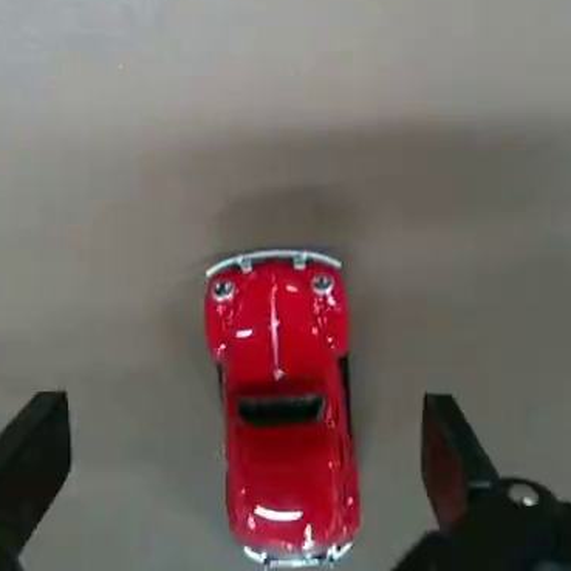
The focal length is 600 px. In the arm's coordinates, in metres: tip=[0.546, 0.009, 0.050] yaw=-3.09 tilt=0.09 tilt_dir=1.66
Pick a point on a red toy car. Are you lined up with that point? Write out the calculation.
Red toy car: at (279, 401)
Where the gripper would land: (254, 362)
Gap right in the picture ≈ 0.007 m
Gap up in the picture ≈ -0.010 m
Picture right, in the arm's axes = (cos(yaw), sin(yaw)) = (cos(-3.09), sin(-3.09)) = (-0.999, -0.052)
Picture up, in the arm's axes = (-sin(yaw), cos(yaw)) = (0.052, -0.999)
Move = gap right × picture right + gap up × picture up = 0.007 × (-0.999, -0.052) + (-0.010) × (0.052, -0.999) = (-0.008, 0.010) m
New position = tip + move = (0.546, 0.009) + (-0.008, 0.010) = (0.538, 0.019) m
Distance to move = √((-0.008)² + 0.010²) = 0.013 m
Lined up (within 0.02 m)? 0.013 < 0.02, so yes
